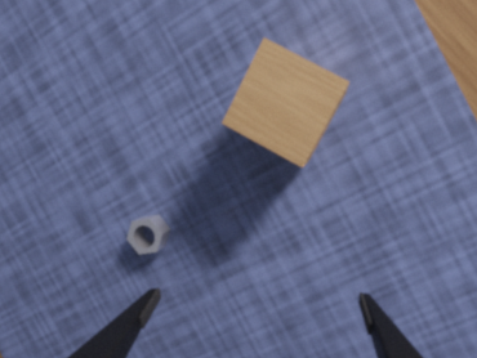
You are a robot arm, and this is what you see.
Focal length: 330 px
Which way should you move, and how far in each direction, so you point directly at the block?
Move 0.009 m to the right and 0.069 m up.
Which way should you move, and how far in each direction, so you point directly at the nut?
Move 0.060 m to the left and 0.001 m up.
Which way should you move, and how far in each direction, so you point directly at the spot at pixel [65, 79]?
Move 0.099 m to the left and 0.076 m up.
